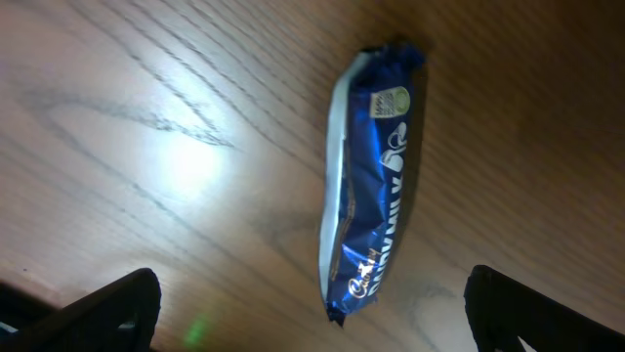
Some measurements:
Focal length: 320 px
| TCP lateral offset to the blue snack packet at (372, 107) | Right by 0.024 metres |
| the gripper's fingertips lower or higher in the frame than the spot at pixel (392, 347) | Higher |
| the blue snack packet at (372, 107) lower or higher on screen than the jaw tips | Higher |
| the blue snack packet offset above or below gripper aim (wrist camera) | Up by 0.044 metres |
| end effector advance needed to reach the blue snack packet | 0.049 metres |
